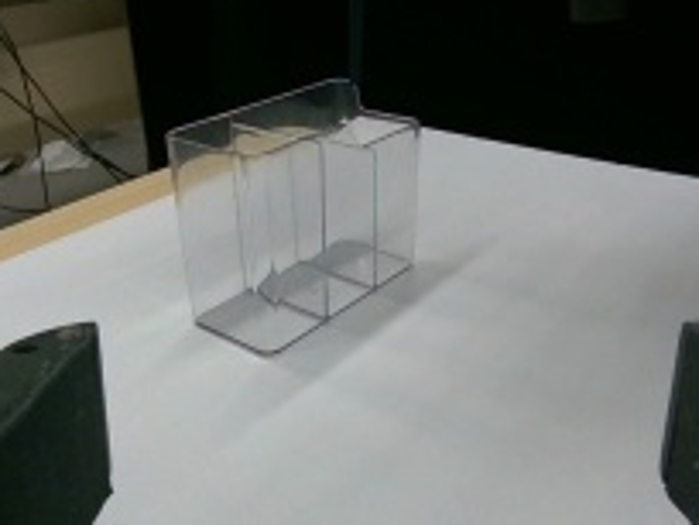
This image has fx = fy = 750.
**Question:** Estimate the real-world distance between point <340, 248> and the organiser at <296, 211>. (in inches) Tell me briefly.
**Answer:** Close to 1.8 inches.

**Question:** Determine the distance from point <344, 214> to point <652, 375>. (in inches) Tell me briefly.
**Answer:** 6.5 inches

**Question:** Report the point-to-point distance between point <221, 344> and point <402, 221>. (in inches) Answer in a sentence.
**Answer:** I get 4.9 inches.

**Question:** quick q: the organiser at <296, 211> farther from cam than point <402, 221>?
**Answer:** No.

**Question:** dist point <18, 32> to point <464, 488>, in inches? Tell me briefly.
**Answer:** Just about 65.8 inches.

**Question:** Looking at this photo, what's the depth of point <344, 214>, in inches? Answer in a sentence.
**Answer:** The camera is 14.7 inches from point <344, 214>.

**Question:** How much distance separates the camera from point <652, 375>, in inches? Answer in a sentence.
**Answer:** It's about 13.7 inches away.

**Question:** Now determine: point <340, 248> or point <464, 488>, which is farther from the camera? Answer in a sentence.
**Answer:** The farther one is point <340, 248>.

